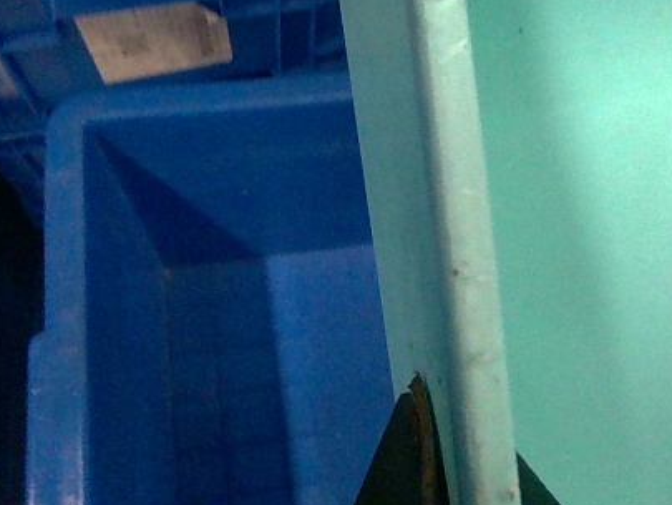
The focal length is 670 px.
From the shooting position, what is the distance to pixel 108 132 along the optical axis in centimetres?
32.3

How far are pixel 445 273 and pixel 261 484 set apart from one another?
37.1cm

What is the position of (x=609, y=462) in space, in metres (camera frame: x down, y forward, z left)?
(0.047, 0.147, -0.062)

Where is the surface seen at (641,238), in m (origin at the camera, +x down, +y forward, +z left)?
(-0.003, 0.156, -0.072)

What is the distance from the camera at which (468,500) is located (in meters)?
0.066

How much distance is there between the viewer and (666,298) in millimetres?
155

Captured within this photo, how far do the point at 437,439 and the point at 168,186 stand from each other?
12.15 inches

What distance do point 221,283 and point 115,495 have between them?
0.660ft

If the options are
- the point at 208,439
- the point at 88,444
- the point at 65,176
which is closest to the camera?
the point at 88,444

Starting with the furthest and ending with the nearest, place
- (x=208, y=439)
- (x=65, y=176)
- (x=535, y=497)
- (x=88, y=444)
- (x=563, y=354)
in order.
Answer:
(x=208, y=439), (x=65, y=176), (x=88, y=444), (x=563, y=354), (x=535, y=497)

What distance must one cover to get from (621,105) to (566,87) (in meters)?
0.014

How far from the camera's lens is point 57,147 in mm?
308

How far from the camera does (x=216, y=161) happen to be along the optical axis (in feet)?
1.160

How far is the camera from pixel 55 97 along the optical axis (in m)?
0.504

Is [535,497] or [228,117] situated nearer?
[535,497]

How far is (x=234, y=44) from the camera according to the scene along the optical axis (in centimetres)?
49.7

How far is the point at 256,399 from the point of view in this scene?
0.427 metres

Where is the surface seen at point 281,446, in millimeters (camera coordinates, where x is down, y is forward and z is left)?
(120, 416, 33)

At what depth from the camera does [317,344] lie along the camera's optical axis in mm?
443

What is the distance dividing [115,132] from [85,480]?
0.524 ft

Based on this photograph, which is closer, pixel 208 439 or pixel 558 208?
pixel 558 208

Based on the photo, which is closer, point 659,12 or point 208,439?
point 659,12
